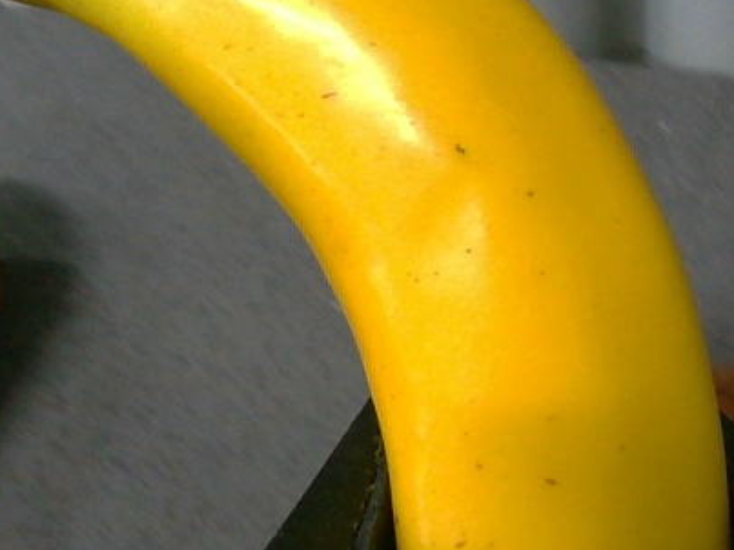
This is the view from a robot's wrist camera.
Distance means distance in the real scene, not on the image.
<question>Next, the distance between the point at x=288, y=534 and the point at x=348, y=387. Roughly is fine. Answer in a sentence.</question>
<answer>The distance is about 28 centimeters.</answer>
<question>Next, the distance between the point at x=496, y=376 and the point at x=55, y=359. Roughly is fine. Answer in a sentence.</question>
<answer>The distance is about 40 centimeters.</answer>
<question>Given the point at x=412, y=394 and the point at x=55, y=359, return the one farther from the camera. Answer in a sentence.</question>
<answer>It's the point at x=55, y=359.</answer>
